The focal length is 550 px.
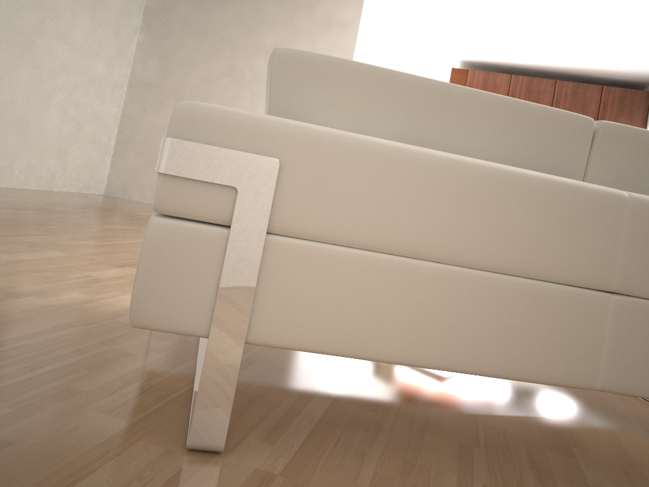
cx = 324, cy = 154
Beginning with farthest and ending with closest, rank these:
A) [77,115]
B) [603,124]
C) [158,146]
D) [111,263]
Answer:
[158,146], [77,115], [111,263], [603,124]

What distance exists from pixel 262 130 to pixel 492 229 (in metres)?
0.46

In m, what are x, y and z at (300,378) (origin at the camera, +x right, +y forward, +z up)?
(-0.06, 1.37, -0.55)

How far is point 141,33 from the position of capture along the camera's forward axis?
20.5ft

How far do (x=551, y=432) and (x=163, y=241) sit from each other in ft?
3.44

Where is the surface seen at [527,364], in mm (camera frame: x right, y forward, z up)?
(377, 1031, -389)

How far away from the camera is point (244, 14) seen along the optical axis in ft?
19.5

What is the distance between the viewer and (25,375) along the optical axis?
1093mm

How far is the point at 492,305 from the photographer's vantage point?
1023mm

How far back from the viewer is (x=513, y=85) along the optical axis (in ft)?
26.5

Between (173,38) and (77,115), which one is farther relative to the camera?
(173,38)

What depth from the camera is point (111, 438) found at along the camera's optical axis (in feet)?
3.00

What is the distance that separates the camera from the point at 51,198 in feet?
15.2

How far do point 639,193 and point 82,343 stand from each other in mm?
1348

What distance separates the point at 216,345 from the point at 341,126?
48 cm

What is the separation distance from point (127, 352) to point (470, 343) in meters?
0.81

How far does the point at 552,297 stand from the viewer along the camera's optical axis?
105cm

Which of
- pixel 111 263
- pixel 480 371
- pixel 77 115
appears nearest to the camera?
pixel 480 371

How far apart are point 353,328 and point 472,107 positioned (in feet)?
1.72

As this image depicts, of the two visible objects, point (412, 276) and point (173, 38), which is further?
point (173, 38)

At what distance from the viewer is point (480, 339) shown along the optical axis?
1.02 meters

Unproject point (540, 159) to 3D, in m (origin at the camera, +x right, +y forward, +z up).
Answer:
(0.47, 1.21, -0.01)

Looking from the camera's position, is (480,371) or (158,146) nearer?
(480,371)
